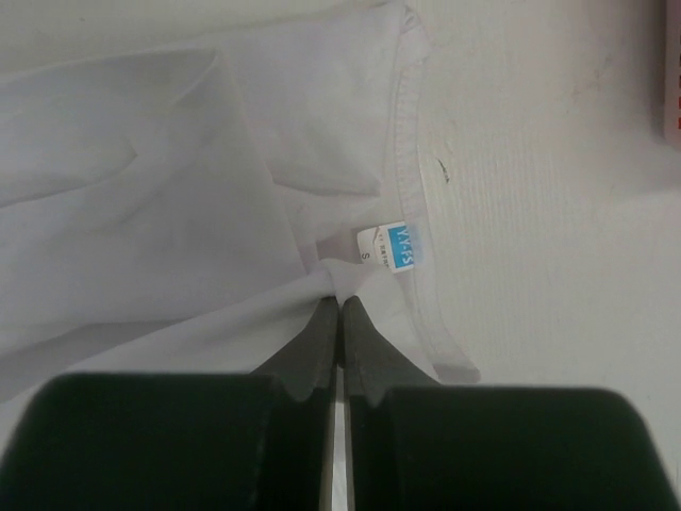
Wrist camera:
Could you figure out which of the spot at (69, 358) and the spot at (422, 405) is farther away?
The spot at (69, 358) is farther.
the white t-shirt @ (160, 213) vs the spot at (578, 286), which is further away
The spot at (578, 286) is farther.
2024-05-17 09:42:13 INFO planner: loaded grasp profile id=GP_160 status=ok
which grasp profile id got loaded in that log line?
GP_160
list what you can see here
white cloth, blue and white tag, dark gripper jaws, pale surface, part of a pinkish-red object
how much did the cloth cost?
can't tell the price from a photo.
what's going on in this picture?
a dark two-jawed gripper is pinching a fold of thin white fabric that's lying on a pale surface.
